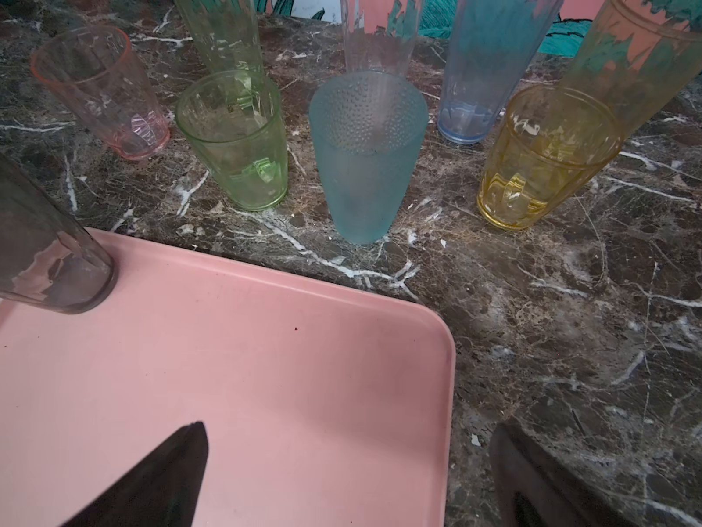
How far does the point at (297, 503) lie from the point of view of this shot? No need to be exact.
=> Around 19 cm
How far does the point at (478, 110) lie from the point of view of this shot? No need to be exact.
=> Around 31 cm
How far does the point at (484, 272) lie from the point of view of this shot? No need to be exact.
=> Around 28 cm
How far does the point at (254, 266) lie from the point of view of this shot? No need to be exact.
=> Around 26 cm
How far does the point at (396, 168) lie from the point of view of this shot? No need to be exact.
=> Around 20 cm
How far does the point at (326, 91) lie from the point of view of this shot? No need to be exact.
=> Around 21 cm
